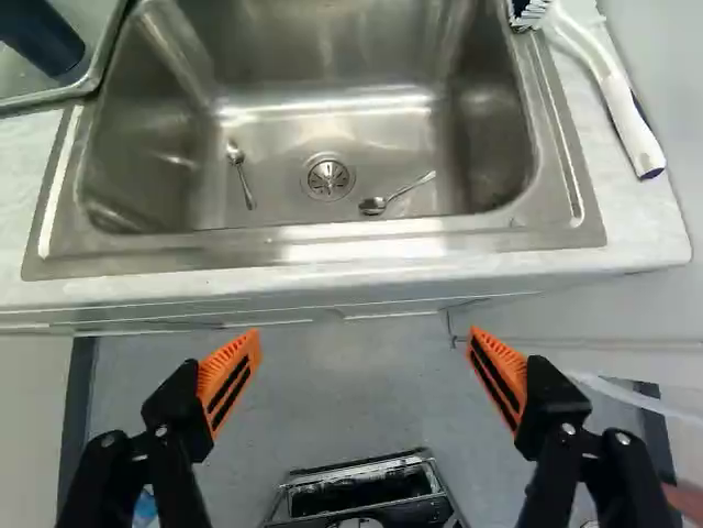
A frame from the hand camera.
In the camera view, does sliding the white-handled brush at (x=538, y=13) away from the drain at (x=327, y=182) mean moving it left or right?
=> Right
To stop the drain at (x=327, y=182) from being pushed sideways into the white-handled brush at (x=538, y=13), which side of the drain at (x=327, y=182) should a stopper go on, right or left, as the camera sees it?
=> Right
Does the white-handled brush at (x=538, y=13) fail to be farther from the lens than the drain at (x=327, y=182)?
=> Yes
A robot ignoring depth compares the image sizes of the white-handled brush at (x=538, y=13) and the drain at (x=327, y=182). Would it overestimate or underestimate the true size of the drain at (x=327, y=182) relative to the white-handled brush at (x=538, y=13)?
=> Underestimate
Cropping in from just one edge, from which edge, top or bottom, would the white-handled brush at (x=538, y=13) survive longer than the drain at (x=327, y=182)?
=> Bottom
